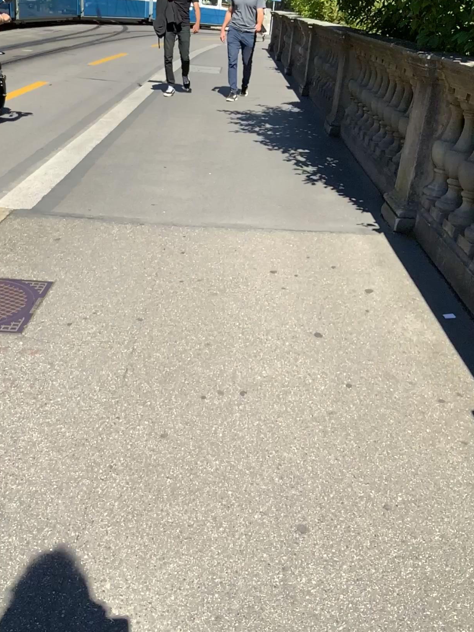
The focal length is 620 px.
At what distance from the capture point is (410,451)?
2042mm

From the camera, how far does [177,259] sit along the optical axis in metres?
3.35

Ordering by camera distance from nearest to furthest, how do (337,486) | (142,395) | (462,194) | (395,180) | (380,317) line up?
(337,486), (142,395), (380,317), (462,194), (395,180)

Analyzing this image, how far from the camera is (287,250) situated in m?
3.56

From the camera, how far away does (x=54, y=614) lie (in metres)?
1.44

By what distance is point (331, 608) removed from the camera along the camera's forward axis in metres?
1.50

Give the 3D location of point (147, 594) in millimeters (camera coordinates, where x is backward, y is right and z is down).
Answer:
(-1505, -212, 662)

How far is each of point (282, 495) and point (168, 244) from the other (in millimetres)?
2003

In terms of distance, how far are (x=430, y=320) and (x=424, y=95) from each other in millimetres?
1649

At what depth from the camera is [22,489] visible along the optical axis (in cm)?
178

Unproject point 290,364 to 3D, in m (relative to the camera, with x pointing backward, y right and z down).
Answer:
(-2.48, 0.21, 0.19)

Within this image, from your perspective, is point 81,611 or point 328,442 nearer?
point 81,611

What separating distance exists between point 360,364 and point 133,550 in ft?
4.11

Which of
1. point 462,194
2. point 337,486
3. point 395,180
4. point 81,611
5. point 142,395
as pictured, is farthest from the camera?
point 395,180

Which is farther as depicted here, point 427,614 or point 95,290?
point 95,290

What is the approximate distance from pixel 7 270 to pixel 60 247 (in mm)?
369

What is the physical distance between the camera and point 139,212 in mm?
3939

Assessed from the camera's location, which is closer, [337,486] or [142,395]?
[337,486]

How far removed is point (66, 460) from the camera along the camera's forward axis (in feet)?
6.23

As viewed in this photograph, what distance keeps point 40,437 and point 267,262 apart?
176cm

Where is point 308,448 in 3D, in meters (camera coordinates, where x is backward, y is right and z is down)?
(-2.03, 0.23, 0.43)

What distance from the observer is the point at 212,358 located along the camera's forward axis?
247 centimetres

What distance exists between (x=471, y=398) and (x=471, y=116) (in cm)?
168
